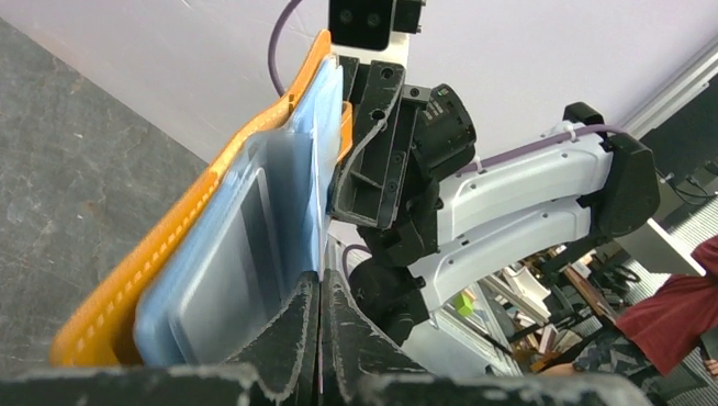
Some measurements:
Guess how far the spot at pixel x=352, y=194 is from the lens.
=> Roughly 27.8 cm
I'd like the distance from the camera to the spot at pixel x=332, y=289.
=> Roughly 12.0 cm
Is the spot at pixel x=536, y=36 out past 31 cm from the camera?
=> Yes
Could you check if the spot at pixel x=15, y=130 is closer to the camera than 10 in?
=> No
